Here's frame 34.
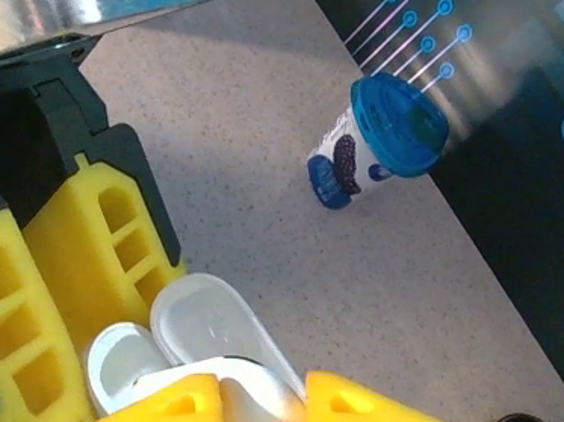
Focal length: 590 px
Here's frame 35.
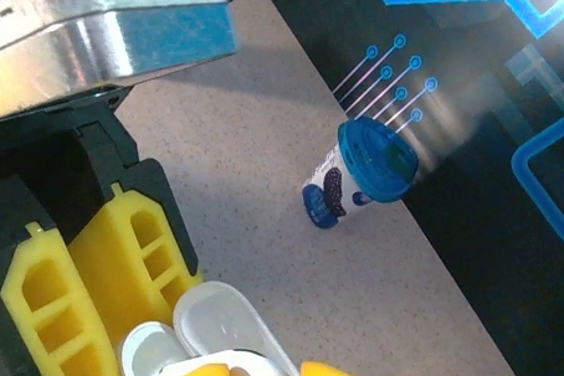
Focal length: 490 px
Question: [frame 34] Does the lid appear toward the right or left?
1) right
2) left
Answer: 1

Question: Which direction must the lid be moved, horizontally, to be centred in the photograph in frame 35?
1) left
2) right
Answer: 1

